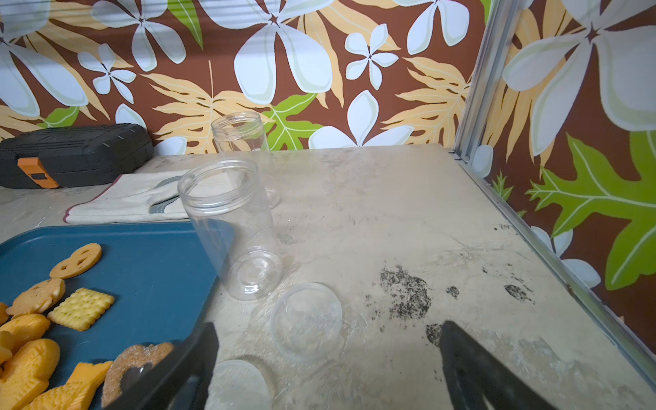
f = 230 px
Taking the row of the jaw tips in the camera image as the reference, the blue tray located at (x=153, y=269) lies above it.
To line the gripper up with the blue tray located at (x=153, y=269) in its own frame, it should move 20.0 cm left and 9.3 cm down.
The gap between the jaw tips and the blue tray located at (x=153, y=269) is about 26.2 cm.
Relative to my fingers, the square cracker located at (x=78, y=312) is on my left.
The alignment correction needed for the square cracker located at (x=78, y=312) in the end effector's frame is 23.6 cm left and 9.5 cm down.
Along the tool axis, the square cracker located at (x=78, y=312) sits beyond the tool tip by 8.8 cm.
